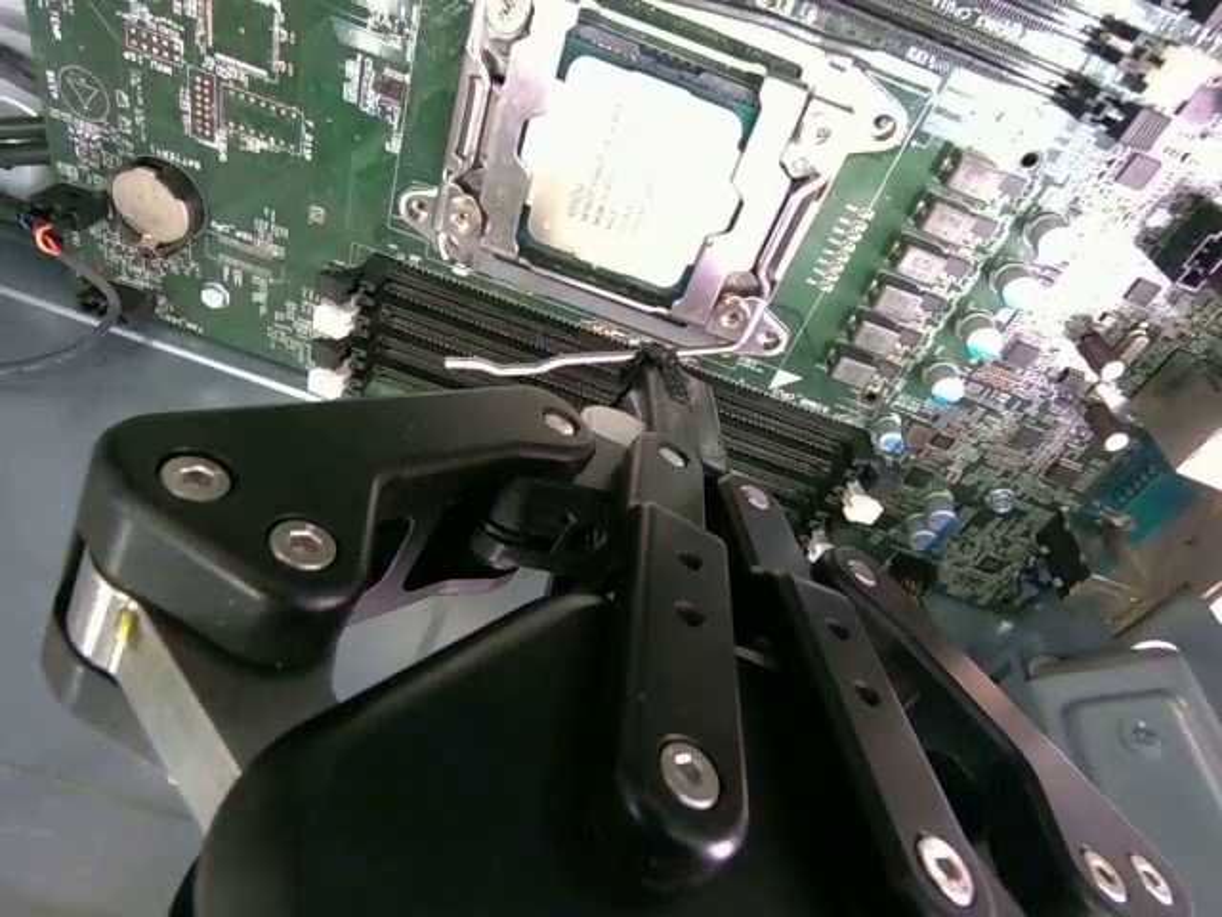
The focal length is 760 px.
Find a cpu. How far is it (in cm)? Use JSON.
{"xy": [625, 163], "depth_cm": 16.7}
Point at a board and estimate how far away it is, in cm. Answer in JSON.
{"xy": [249, 115], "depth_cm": 18.1}
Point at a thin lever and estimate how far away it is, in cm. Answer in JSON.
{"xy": [518, 367], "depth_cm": 20.8}
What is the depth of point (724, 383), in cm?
20.7
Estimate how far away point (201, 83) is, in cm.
17.8
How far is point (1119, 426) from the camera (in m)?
0.19
